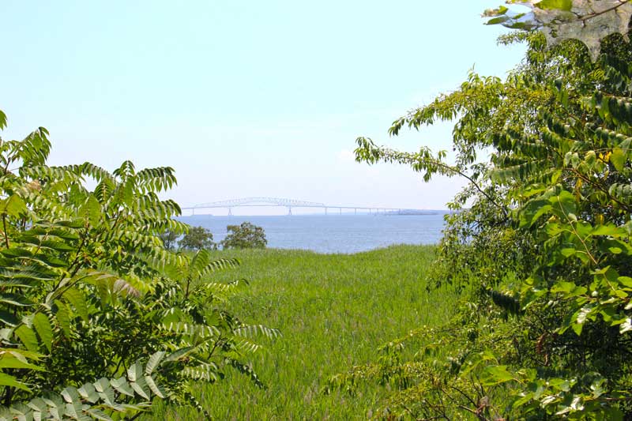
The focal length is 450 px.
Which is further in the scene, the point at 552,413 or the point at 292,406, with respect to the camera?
the point at 292,406

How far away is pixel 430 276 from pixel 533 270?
161cm

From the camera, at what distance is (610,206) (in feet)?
10.2

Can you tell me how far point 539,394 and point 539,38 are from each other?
4.37 metres

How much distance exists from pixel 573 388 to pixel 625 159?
1.15 m

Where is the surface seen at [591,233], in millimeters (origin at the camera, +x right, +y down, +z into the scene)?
(1150, 96, 1875)

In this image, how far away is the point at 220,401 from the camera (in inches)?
208

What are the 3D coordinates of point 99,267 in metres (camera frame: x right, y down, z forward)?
(-1.53, 0.40, 3.17)

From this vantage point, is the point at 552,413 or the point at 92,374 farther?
the point at 92,374

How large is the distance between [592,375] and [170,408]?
4475 millimetres

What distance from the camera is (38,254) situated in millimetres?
1998

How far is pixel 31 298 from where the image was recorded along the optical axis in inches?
113

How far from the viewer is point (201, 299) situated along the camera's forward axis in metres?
3.89

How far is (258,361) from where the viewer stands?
22.3 feet

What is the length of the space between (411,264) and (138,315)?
49.8 ft

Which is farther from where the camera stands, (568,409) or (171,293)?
(171,293)

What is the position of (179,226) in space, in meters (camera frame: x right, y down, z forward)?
(-1.06, 0.12, 3.48)

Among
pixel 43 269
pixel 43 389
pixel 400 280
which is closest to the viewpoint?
pixel 43 269

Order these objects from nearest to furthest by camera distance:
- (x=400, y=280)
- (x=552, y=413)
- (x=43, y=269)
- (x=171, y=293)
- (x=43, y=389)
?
(x=43, y=269) → (x=552, y=413) → (x=43, y=389) → (x=171, y=293) → (x=400, y=280)

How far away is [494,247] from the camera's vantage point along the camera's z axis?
489cm

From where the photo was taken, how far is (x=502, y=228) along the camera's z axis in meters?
4.95

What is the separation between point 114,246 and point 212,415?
2.68 metres

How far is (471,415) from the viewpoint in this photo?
189 inches
